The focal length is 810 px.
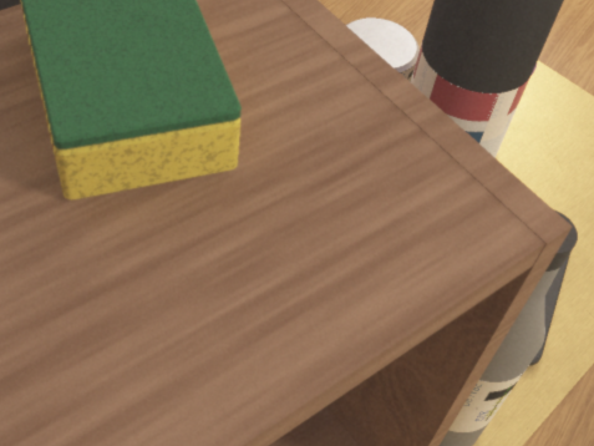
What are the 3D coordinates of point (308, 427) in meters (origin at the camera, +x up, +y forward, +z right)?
(-0.145, 0.572, 0.008)

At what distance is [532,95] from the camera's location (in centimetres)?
84.1

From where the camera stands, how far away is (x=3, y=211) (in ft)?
1.000

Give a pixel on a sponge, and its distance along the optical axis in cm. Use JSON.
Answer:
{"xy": [127, 71], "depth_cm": 30.8}

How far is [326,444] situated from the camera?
1.858 ft

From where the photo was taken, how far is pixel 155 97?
301mm

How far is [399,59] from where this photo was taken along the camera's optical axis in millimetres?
800

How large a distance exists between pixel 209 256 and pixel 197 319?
0.028 metres

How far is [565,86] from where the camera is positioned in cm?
85.5

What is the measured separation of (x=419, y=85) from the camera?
635 millimetres

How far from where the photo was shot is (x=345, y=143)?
34.5 cm

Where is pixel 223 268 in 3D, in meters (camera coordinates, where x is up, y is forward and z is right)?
(-0.017, 0.299, -0.027)
